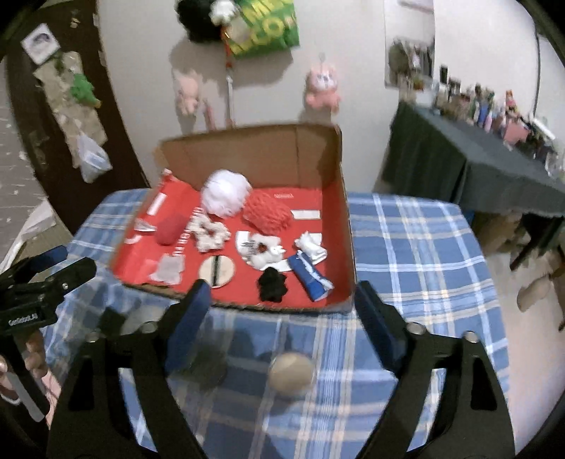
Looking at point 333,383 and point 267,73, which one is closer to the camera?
point 333,383

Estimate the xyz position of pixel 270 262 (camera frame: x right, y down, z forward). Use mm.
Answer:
(-15, 53, 307)

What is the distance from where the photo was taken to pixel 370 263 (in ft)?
0.960

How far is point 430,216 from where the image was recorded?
0.341 m

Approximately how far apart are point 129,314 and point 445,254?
1.684 feet

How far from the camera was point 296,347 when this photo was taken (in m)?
0.222

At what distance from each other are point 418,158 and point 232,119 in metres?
0.937

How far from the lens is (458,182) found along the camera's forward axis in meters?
0.505

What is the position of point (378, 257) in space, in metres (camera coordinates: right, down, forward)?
(0.145, 0.047, 0.298)

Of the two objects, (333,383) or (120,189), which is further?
(120,189)

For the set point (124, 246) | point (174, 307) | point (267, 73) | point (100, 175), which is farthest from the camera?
point (100, 175)

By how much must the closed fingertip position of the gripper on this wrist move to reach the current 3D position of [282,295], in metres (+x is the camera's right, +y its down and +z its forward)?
(0.001, 0.053, 0.140)

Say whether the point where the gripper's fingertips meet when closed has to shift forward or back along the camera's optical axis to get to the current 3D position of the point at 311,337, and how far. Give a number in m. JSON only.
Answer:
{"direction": "forward", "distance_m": 0.099}

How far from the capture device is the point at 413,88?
0.805m

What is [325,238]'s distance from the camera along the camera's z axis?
0.329m

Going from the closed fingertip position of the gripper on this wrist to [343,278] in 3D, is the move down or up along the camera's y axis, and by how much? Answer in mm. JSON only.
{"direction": "down", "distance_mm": 28}

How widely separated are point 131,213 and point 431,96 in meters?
1.355

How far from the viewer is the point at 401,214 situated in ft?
1.170

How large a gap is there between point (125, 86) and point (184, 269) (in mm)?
1551

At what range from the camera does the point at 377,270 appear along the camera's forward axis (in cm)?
28.3

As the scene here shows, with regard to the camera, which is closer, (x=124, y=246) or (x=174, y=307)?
(x=174, y=307)

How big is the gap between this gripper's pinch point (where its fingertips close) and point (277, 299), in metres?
0.141

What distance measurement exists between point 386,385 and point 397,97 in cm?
125.5

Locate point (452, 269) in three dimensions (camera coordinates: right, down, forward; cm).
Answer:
(26.9, 6.9, 25.8)

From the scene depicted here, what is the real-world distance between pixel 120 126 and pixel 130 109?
0.531 ft

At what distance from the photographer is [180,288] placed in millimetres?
286

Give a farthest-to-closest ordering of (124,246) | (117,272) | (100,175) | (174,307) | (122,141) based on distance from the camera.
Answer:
(122,141)
(100,175)
(124,246)
(117,272)
(174,307)
